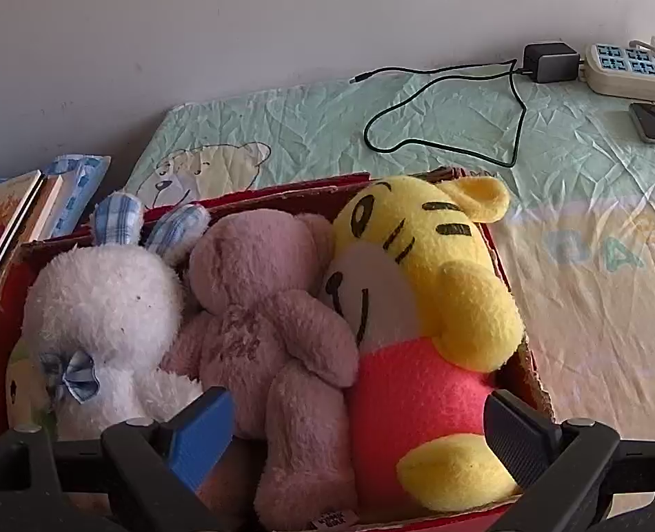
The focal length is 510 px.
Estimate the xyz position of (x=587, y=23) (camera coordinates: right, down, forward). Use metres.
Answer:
(0.346, -0.332, 0.578)

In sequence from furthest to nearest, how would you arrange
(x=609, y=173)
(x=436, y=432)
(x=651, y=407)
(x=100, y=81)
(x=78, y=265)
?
(x=100, y=81) > (x=609, y=173) > (x=651, y=407) > (x=78, y=265) > (x=436, y=432)

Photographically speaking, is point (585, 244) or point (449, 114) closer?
point (585, 244)

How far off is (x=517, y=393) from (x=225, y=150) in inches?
18.76

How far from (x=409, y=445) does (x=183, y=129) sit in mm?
566

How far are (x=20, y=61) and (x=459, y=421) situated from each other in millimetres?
773

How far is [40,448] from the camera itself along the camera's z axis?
0.251 ft

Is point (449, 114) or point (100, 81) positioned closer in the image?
point (449, 114)

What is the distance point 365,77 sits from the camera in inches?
24.40

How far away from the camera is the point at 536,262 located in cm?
39.4

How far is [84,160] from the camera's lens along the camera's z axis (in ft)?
2.18

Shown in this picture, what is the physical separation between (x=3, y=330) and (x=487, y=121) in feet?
1.66

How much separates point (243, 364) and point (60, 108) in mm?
671

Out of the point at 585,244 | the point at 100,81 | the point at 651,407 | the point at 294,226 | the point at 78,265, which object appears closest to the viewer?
the point at 78,265

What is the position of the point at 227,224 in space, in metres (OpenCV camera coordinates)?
(-0.046, -0.019, 0.234)

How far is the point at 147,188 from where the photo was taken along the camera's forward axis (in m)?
0.56

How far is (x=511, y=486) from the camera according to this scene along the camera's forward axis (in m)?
0.16

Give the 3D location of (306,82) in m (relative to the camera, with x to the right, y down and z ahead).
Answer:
(-0.031, -0.249, 0.671)

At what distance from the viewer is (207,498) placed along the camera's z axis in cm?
20.2

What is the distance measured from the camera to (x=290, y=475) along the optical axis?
0.626 ft

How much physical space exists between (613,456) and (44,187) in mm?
706

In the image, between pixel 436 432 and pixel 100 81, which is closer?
pixel 436 432

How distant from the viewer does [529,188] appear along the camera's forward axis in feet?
1.49
